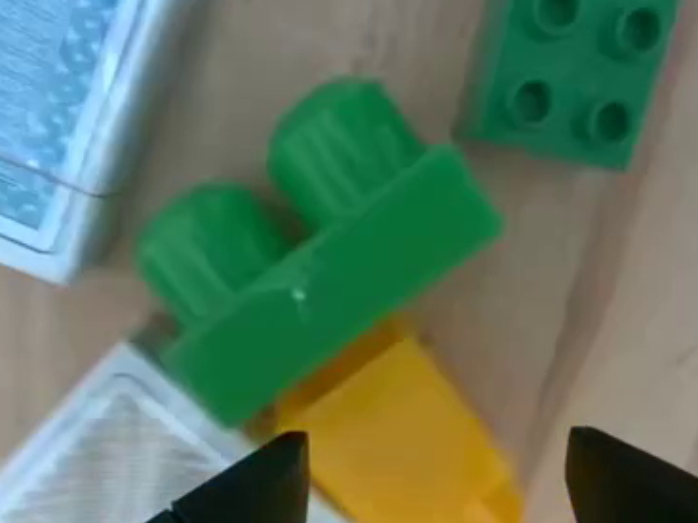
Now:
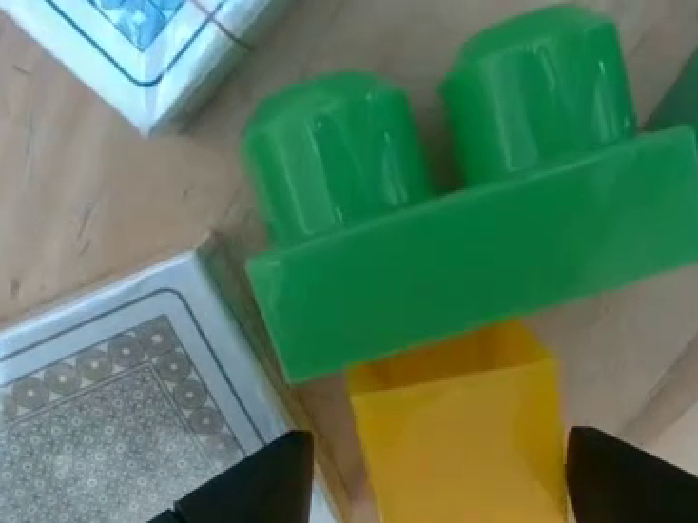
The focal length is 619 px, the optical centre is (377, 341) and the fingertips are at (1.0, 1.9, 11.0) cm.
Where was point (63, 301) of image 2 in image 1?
[54, 409]
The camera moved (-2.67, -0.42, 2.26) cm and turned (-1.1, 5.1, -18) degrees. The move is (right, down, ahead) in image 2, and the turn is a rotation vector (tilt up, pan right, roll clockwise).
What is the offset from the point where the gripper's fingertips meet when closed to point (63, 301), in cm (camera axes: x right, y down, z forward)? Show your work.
In image 1: (54, 409)
Lens distortion: small
With the camera's turn undone = (54, 409) rotated by (1.1, -5.1, 18) degrees = (-23, 283)
Shift in x = -23 - 63 = -86 px
Pixels from centre = -23 - 377 = -400 px
Depth = (focal length · move right - pixels from centre · move ahead) / shift = (619 · (-2.67) - (-400) · 2.26) / (-86) = (-1652.73 - (-904)) / (-86) = -748.73 / (-86) = 8.7 cm
Right of the camera = (x - centre x) · depth / focal length = (63 - 377) · 8.7 / 619 = -4.4 cm
Down from the camera = (y - centre y) · depth / focal length = (301 - 341) · 8.7 / 619 = -0.6 cm
Offset = (right, down, depth) - fingertips = (-4.4, -0.6, 8.7) - (1.0, 1.9, 11.0) = (-5.4, -2.5, -2.3) cm
Between the fingers? no
